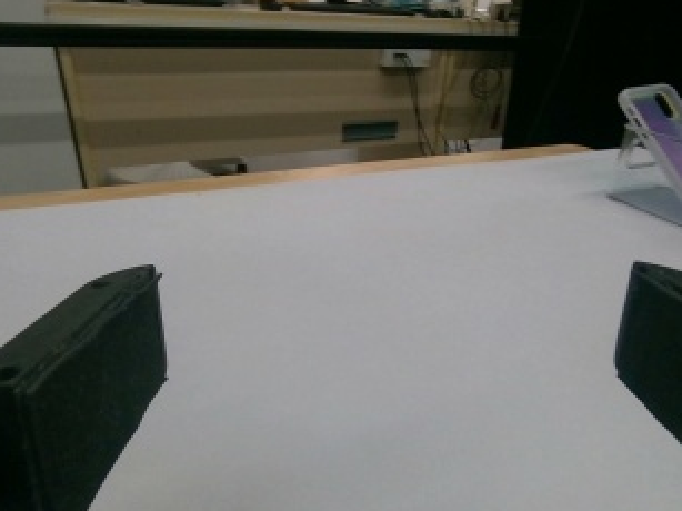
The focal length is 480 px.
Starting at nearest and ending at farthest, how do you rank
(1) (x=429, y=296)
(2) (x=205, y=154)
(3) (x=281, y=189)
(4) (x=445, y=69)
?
(1) (x=429, y=296) → (3) (x=281, y=189) → (2) (x=205, y=154) → (4) (x=445, y=69)

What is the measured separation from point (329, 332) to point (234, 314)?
5.7 cm

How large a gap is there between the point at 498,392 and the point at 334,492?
97 millimetres

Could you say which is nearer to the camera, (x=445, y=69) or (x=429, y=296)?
(x=429, y=296)

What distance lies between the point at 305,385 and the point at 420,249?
167mm

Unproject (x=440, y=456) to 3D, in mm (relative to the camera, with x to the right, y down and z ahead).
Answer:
(41, 83, 198)

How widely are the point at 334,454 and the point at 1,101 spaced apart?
139.3 cm

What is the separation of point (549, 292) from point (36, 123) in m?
1.369

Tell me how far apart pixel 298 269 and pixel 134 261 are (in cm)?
11.3

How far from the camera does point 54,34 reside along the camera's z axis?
92.9 cm

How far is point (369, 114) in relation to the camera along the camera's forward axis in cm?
164.6

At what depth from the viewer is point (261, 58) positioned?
1.420 metres

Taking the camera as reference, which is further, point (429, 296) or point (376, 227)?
point (376, 227)

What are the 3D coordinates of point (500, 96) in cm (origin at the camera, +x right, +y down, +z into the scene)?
(60.3, -59.9, 181.3)

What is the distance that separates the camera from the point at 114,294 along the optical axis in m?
0.080

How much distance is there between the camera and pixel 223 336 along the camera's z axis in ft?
0.858

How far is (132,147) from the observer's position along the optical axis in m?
1.399

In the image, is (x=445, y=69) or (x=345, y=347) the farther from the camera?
(x=445, y=69)

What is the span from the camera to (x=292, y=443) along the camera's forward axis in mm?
201

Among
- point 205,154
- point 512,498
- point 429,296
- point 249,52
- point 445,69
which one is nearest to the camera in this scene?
point 512,498

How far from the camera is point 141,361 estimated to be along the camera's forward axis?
0.083 m

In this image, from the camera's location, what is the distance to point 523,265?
1.148ft

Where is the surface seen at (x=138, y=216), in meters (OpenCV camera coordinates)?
(-0.166, -0.032, 0.393)
